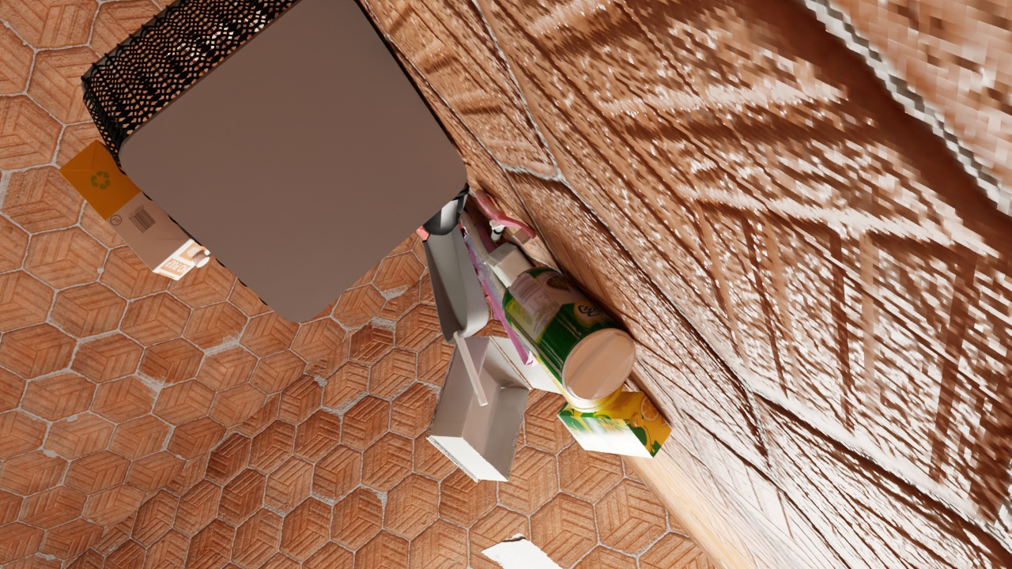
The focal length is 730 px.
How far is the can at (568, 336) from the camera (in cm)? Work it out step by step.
Endpoints: (521, 272), (617, 390)
Actual span: about 12.9 cm
Span in pixels = sqrt((617 - 521)^2 + (390 - 272)^2) = 152 px
Distance = focal length * actual span / span in pixels = 730 * 12.9 / 152 = 62.0 cm
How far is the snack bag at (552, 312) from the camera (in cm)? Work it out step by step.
Endpoints: (489, 252), (620, 385)
Actual span: about 21.7 cm
Span in pixels = sqrt((620 - 489)^2 + (385 - 252)^2) = 187 px
Distance = focal length * actual span / span in pixels = 730 * 21.7 / 187 = 84.7 cm
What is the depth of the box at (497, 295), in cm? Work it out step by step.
Endpoints: (462, 213), (528, 365)
Actual span: about 21.4 cm
Span in pixels = sqrt((528 - 462)^2 + (365 - 213)^2) = 166 px
Distance = focal length * actual span / span in pixels = 730 * 21.4 / 166 = 94.1 cm
